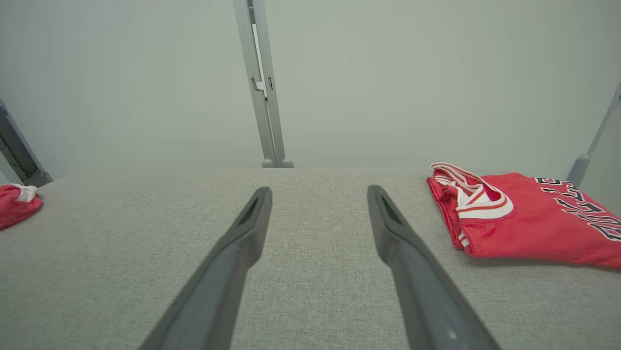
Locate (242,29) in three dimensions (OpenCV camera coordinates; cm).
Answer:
(-18.7, -39.6, 65.0)

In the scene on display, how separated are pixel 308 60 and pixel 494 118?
557 millimetres

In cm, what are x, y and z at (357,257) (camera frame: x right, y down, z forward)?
(5.0, 8.9, 25.7)

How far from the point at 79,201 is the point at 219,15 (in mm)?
554

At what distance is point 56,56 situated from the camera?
2.396 ft

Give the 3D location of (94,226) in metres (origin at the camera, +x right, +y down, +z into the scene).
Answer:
(-0.316, 0.077, 0.340)

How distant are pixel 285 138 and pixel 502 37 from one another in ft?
2.120

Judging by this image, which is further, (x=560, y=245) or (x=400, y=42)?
(x=400, y=42)

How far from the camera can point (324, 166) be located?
31.70 inches

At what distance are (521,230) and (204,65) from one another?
80.2 centimetres

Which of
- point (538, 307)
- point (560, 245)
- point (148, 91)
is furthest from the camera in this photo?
point (148, 91)

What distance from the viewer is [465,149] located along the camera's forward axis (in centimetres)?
72.8

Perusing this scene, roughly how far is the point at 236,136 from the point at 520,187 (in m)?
0.736

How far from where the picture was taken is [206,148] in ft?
2.750

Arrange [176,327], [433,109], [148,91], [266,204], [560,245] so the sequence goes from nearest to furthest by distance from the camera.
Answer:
[176,327], [266,204], [560,245], [433,109], [148,91]

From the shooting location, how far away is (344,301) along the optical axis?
0.706ft

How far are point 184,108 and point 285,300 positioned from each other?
0.753 m

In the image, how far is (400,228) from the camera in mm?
84

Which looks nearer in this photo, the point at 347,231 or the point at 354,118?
the point at 347,231

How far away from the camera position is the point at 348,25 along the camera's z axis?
611 mm

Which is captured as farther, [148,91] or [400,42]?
[148,91]

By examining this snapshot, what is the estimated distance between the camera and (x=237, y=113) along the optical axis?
2.509 ft

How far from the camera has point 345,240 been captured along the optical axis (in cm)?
27.8
